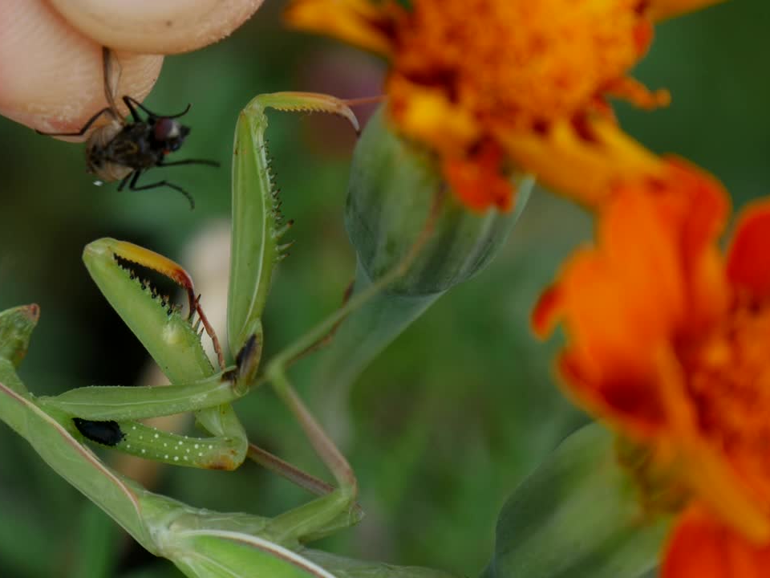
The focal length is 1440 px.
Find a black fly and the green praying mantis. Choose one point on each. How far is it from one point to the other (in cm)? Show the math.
Black fly: pixel (131, 139), depth ≈ 10.5 cm
Green praying mantis: pixel (186, 388), depth ≈ 9.6 cm
Gap across the image ≈ 1.8 cm
Depth gap = 10.5 − 9.6 = 0.9 cm
Distance = √(gap across the image² + depth gap²) = √(1.8² + 0.9²) = 2.0 cm
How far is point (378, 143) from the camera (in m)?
0.078
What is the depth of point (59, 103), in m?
0.109
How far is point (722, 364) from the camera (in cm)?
7.3
